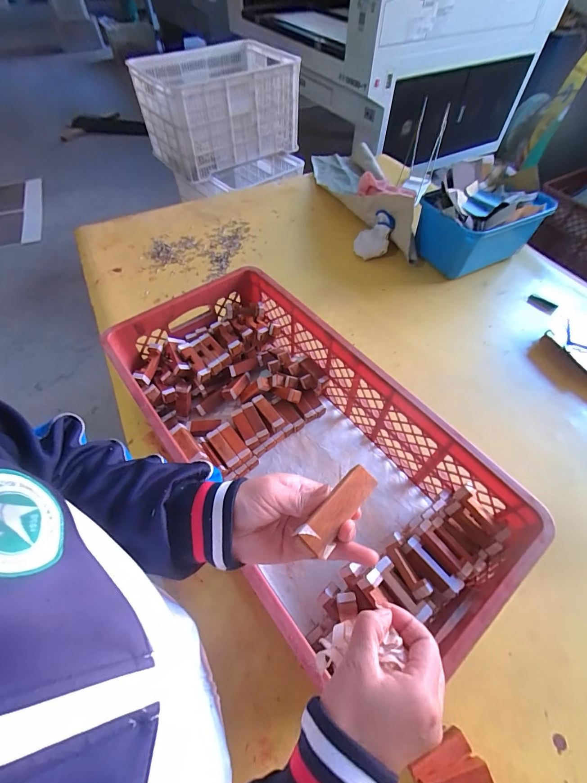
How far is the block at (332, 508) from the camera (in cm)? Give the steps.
Edges: (371, 475), (307, 550)
Actual span ≈ 7.5 cm
Apparent span = sqrt((371 - 307)^2 + (550 - 475)^2) = 99 px
Focal length ≈ 330 px
Distance = focal length * actual span / apparent span = 330 * 7.5 / 99 = 25.0 cm
